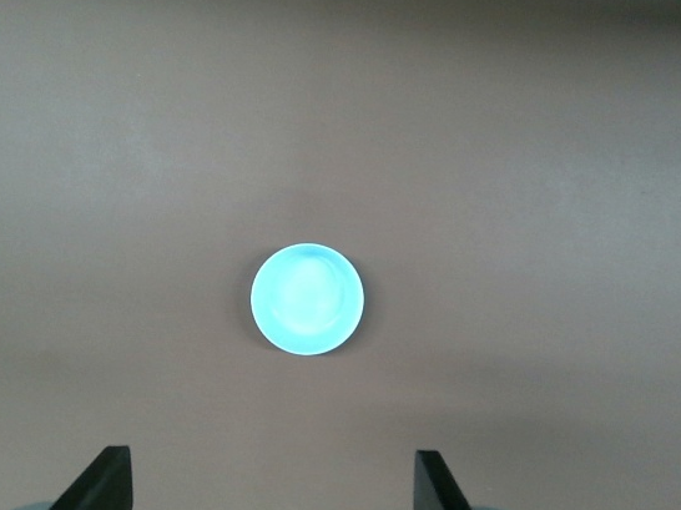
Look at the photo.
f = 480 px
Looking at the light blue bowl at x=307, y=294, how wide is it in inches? 4.8 inches.
